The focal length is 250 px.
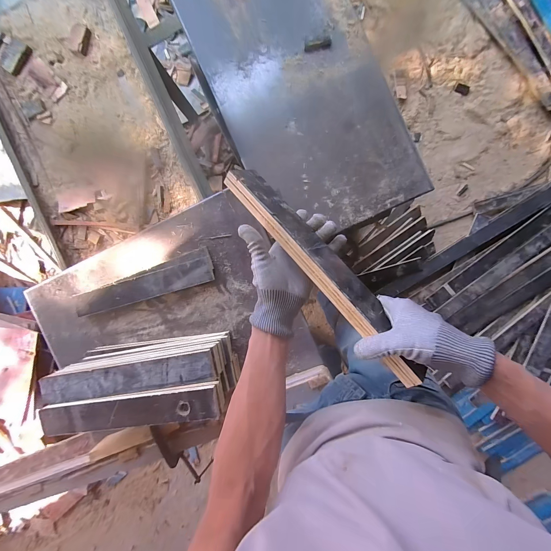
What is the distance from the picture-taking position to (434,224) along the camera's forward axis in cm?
127.9

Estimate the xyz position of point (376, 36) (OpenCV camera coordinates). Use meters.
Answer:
(0.506, -1.200, 1.254)

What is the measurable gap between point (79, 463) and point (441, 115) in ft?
6.440

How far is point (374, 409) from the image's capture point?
38.3cm

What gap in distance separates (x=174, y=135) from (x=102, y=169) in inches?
11.00

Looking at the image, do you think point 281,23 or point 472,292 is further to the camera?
point 472,292

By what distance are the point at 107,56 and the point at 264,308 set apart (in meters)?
0.903

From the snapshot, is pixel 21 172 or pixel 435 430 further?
pixel 21 172

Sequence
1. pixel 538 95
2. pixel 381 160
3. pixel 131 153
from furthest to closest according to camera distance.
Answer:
pixel 538 95 → pixel 131 153 → pixel 381 160

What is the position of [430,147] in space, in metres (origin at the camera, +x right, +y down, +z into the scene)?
(0.780, -0.641, 1.252)

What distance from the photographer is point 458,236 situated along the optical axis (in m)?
1.259

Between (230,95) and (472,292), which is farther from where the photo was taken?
(472,292)

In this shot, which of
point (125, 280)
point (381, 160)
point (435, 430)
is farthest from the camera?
point (125, 280)

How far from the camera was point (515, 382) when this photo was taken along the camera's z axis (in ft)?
0.862

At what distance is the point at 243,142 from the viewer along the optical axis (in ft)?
2.055

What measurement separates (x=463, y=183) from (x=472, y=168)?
0.080m

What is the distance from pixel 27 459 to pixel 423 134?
203.1 centimetres

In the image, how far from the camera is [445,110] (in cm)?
122.7

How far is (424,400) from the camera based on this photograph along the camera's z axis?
40.9 cm

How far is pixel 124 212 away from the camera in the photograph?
764mm

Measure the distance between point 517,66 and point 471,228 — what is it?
0.725 meters

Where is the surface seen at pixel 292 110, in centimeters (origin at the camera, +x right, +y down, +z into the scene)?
(4.2, -40.3, 61.0)

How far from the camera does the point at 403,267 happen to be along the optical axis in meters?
1.263
